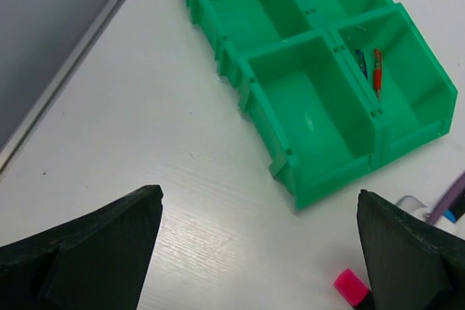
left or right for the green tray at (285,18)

right

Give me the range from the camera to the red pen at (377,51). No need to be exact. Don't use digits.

five hundred twenty-two millimetres

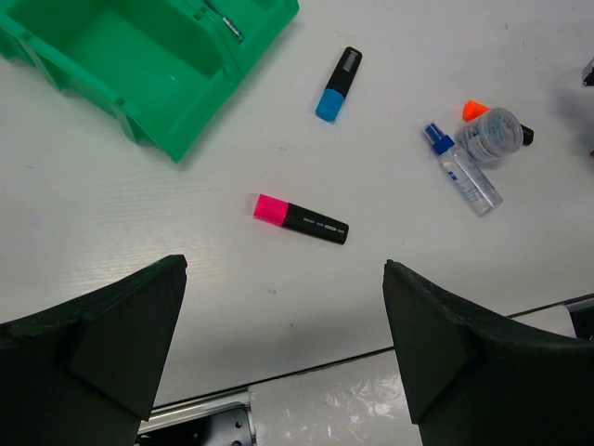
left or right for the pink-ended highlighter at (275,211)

left

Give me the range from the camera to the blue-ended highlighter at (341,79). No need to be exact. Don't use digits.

four hundred thirty-six millimetres

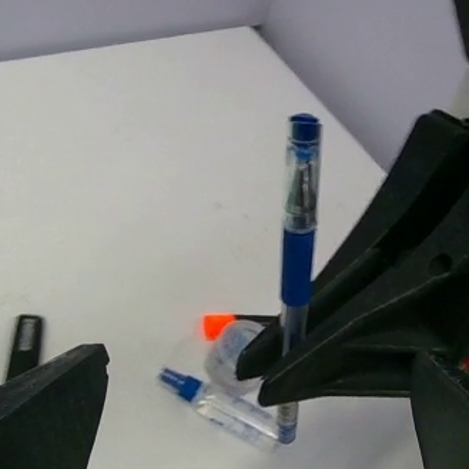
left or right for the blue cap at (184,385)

left

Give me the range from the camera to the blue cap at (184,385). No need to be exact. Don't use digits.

five hundred twenty-three millimetres

